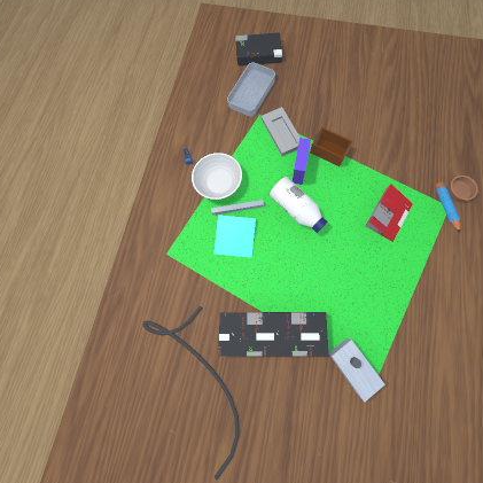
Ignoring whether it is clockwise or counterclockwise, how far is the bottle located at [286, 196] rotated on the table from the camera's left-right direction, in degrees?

47 deg

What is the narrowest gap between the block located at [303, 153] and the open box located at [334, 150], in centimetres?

0.8 cm

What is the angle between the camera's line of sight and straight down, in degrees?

13 deg

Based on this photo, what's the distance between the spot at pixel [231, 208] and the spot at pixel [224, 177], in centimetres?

7.3 cm

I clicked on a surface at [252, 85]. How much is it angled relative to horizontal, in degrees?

0 deg

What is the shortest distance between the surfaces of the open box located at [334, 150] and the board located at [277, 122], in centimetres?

1.8 cm

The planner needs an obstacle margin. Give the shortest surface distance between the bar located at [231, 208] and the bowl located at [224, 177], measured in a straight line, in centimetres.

1.5 cm

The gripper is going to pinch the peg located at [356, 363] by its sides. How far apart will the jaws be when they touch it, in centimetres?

1.4 cm

